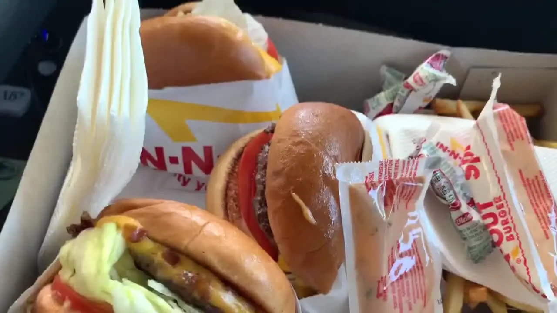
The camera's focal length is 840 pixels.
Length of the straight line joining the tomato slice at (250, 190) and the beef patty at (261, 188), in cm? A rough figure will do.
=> about 1 cm
